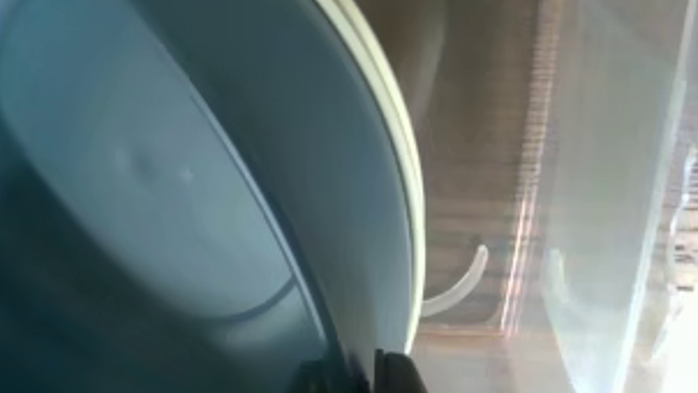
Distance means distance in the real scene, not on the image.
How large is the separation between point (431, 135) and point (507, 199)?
0.102 ft

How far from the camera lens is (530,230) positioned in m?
0.230

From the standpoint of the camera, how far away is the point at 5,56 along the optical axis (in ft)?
0.648

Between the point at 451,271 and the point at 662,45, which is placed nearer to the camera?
the point at 662,45

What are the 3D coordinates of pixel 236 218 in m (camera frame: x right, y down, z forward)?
(-0.030, 0.006, 0.204)

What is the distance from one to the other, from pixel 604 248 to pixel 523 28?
0.074 m

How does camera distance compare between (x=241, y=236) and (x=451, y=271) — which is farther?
(x=451, y=271)

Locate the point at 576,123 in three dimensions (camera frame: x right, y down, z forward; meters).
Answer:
(0.064, -0.021, 0.211)

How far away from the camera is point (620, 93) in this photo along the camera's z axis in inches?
8.10

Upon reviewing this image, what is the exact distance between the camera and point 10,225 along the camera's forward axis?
0.213 metres

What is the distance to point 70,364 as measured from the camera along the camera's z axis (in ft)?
0.692

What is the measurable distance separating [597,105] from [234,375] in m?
0.123

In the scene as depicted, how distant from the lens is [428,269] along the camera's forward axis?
24.0 centimetres

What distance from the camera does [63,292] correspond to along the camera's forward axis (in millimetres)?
216

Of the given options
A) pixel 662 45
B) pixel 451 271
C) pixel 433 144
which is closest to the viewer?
pixel 662 45

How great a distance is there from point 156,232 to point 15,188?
42mm

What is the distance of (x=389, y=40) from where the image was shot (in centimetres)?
20.5

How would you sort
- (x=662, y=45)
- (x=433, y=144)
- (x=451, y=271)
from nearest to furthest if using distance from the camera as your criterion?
(x=662, y=45)
(x=433, y=144)
(x=451, y=271)

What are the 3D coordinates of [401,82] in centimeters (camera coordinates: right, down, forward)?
(1.5, -3.3, 21.1)

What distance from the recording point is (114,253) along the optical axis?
0.713 feet

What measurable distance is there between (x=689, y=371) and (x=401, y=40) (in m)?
0.144

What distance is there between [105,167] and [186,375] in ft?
0.202
